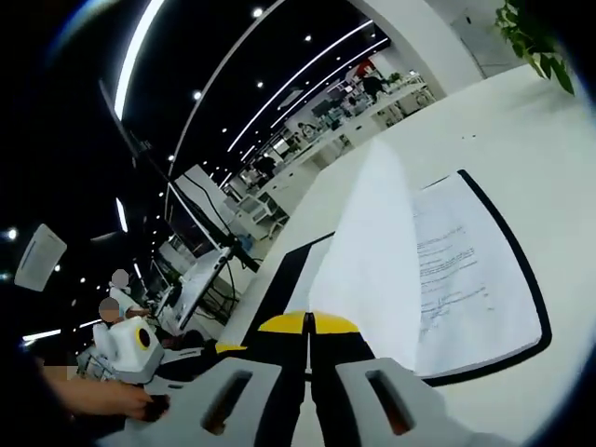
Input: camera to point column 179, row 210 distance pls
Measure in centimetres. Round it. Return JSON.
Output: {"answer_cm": 49}
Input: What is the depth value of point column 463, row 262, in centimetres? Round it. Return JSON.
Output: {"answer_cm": 16}
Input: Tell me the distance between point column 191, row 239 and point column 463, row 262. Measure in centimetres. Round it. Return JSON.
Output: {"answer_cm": 70}
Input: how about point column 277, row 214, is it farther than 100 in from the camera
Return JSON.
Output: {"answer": true}
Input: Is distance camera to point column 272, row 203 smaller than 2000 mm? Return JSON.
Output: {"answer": false}
